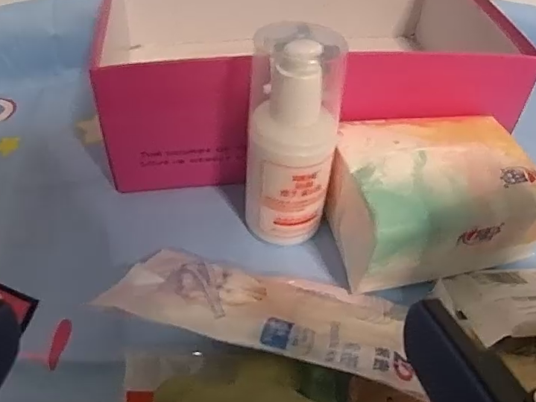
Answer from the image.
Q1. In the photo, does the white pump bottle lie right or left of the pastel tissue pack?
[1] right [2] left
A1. 2

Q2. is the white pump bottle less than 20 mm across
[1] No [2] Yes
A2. 1

